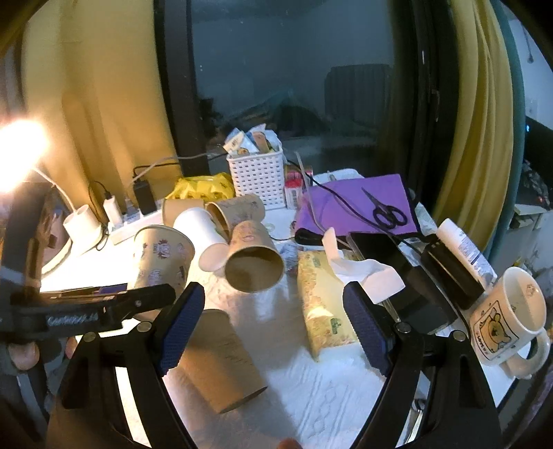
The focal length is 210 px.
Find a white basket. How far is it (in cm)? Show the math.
Location: (258, 173)
Opposite edges: (233, 184), (283, 179)
Size in pixels = √((283 − 233)² + (184 − 179)²) = 50 px
Actual size ≈ 9.3 cm
Distance from the camera = focal length × actual size / size in pixels = 210 × 9.3 / 50 = 39.1 cm
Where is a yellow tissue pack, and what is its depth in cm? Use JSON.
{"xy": [329, 326], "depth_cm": 16.5}
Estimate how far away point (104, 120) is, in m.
0.293
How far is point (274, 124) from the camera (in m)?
0.534
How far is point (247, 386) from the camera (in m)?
0.127
